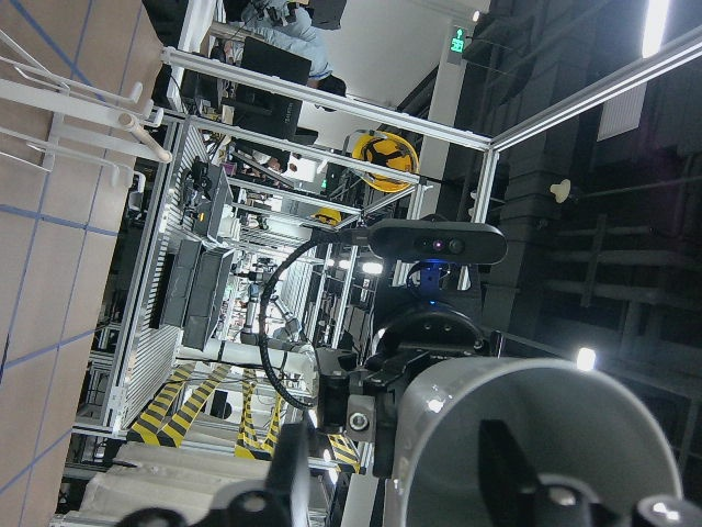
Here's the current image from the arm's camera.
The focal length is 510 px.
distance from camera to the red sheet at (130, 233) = Can't see any red sheet
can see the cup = Yes
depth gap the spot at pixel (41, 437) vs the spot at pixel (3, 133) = 37.1 cm
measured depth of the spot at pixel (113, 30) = 91.9 cm
